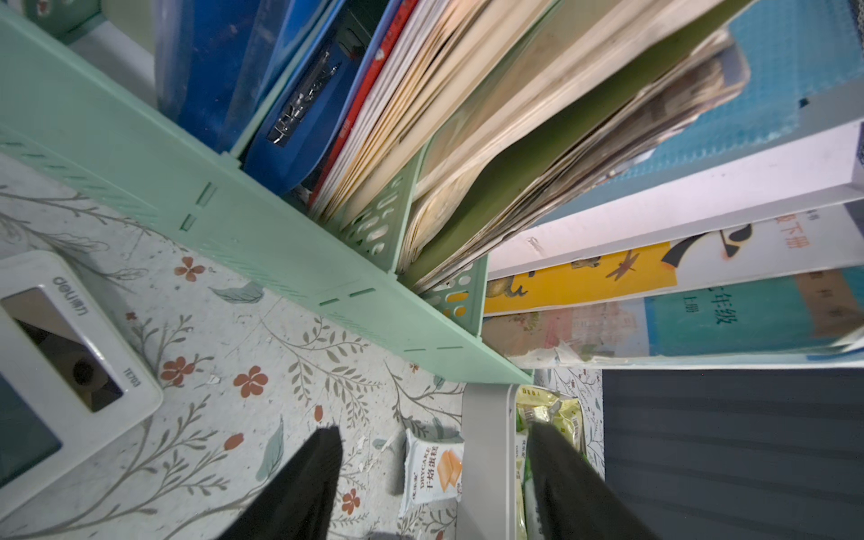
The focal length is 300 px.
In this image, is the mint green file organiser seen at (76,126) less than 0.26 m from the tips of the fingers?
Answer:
yes
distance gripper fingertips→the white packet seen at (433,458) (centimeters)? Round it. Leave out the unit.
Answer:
18
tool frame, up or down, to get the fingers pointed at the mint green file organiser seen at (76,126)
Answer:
up
